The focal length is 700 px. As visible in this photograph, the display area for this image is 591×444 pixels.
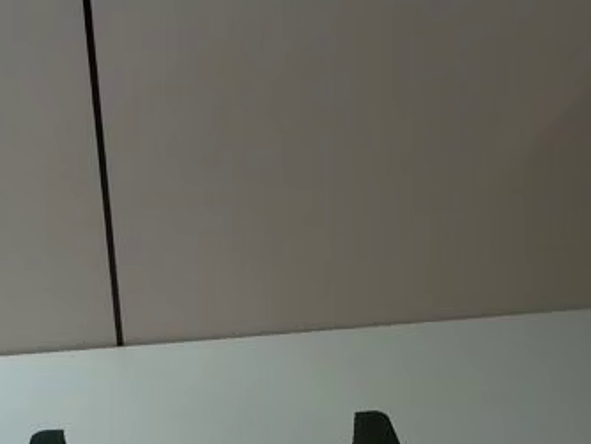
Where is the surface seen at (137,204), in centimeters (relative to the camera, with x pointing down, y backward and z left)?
(-1.1, -42.0, 9.7)

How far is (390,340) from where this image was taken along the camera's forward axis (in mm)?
496

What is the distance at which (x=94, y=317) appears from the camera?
17.99 inches

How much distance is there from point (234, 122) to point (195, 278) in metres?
0.112

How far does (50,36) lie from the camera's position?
0.357 metres

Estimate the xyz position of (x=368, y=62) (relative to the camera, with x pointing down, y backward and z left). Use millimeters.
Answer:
(-89, -402, -40)

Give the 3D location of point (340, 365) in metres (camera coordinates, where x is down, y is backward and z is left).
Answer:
(0.096, -0.472, -0.029)

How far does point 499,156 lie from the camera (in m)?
0.453

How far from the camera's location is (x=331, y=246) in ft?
1.526

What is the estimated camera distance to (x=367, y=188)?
1.463 ft

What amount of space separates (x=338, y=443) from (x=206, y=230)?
0.152 m

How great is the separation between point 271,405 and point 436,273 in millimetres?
148

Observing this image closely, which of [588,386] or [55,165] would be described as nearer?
[55,165]

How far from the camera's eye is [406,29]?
39.5cm

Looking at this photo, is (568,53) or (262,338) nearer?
(568,53)

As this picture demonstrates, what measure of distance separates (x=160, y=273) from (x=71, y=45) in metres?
0.159

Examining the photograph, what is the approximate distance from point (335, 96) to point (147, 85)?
0.107 metres

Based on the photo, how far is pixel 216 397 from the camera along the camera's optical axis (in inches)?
17.29

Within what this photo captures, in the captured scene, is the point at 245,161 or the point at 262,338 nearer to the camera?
the point at 245,161

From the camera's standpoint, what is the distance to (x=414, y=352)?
48.7cm

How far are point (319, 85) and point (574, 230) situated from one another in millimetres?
213
